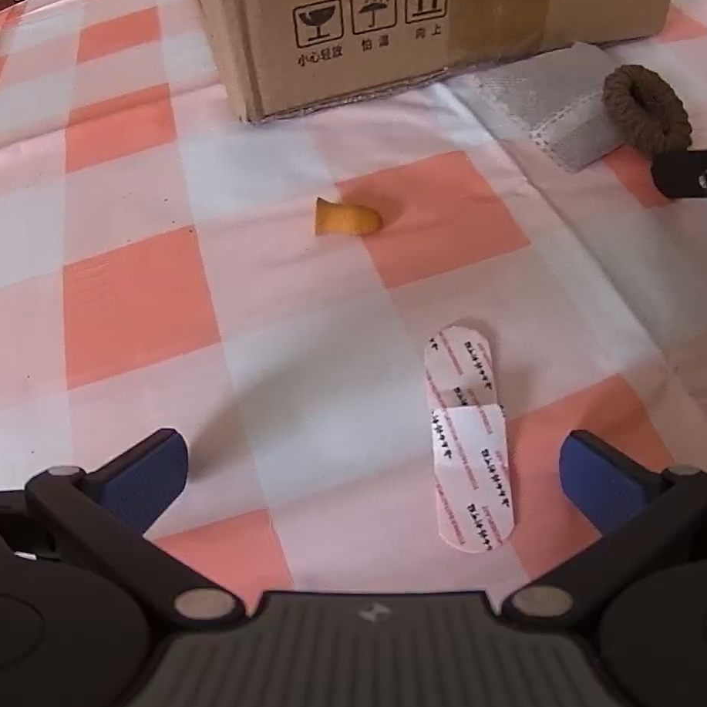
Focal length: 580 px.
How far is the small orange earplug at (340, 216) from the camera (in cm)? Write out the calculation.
Real span ~ 2.3 cm
Opposite edges: (315, 216), (381, 217)
Apparent span = sqrt((381 - 315)**2 + (217 - 216)**2) = 66 px
Distance = focal length * real span / apparent span = 580 * 2.3 / 66 = 20.2 cm
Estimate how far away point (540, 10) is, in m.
0.246
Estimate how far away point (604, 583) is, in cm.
6.3
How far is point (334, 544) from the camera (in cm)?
14.0
